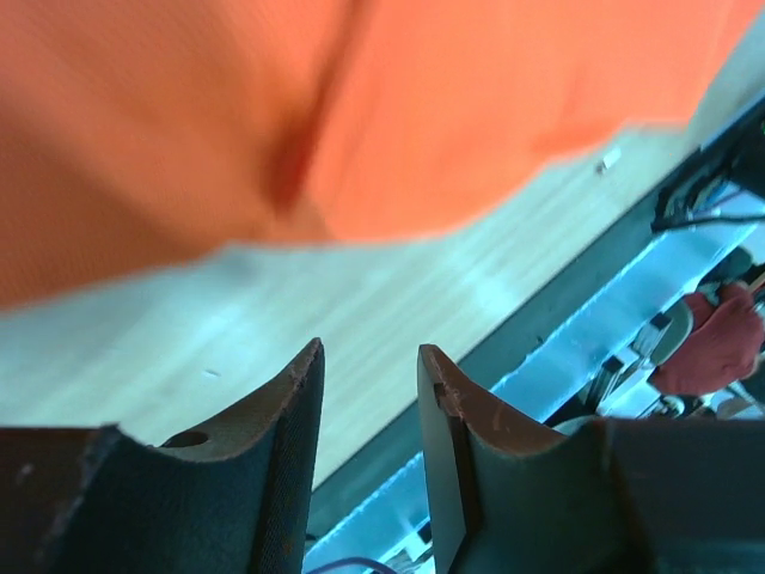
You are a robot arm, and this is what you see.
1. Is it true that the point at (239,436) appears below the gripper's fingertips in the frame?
Yes.
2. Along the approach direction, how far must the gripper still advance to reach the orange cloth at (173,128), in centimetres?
2.1 cm more.
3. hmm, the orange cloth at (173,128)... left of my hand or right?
Left, that's it.
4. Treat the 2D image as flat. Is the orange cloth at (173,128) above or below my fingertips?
The orange cloth at (173,128) appears above the fingertips in the 2D image.
